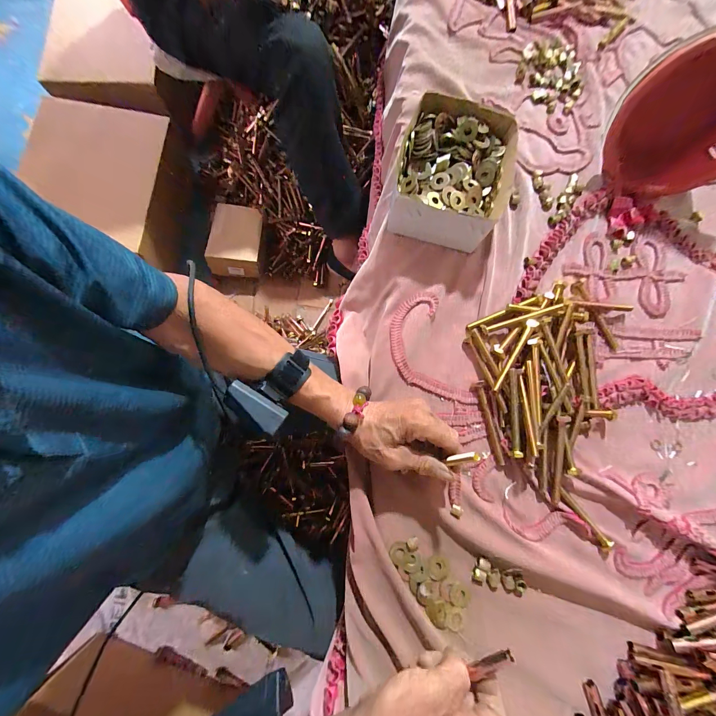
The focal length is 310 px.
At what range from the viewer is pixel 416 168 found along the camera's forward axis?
17.01 inches

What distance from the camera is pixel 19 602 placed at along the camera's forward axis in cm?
18.7

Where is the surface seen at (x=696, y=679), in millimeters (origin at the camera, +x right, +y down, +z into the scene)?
(368, 349, 341)

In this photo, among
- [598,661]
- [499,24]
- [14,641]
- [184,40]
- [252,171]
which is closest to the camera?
[14,641]

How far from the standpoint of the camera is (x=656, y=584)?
374 mm

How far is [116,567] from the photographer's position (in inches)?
10.88

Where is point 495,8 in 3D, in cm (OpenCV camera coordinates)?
(24.1, -61.6, 55.3)

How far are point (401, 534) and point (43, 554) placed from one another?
0.31m

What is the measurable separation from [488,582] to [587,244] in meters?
0.47

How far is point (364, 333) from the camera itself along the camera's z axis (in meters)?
0.48

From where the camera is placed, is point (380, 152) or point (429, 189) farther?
point (380, 152)

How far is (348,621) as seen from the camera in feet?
1.18

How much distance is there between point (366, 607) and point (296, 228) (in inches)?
34.21

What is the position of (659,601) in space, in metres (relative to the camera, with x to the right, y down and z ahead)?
(0.356, 0.287, 0.369)

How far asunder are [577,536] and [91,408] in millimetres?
519

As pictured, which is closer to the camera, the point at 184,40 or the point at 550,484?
the point at 550,484

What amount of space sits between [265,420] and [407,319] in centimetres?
21.8

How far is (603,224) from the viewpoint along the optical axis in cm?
46.4

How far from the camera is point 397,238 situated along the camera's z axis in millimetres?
445

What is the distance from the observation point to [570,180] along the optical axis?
48.2cm

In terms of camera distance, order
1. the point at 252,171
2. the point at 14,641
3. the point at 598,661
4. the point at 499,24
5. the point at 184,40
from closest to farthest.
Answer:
the point at 14,641 < the point at 598,661 < the point at 499,24 < the point at 184,40 < the point at 252,171

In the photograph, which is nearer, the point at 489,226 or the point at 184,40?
the point at 489,226

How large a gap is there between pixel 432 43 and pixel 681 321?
0.59 meters
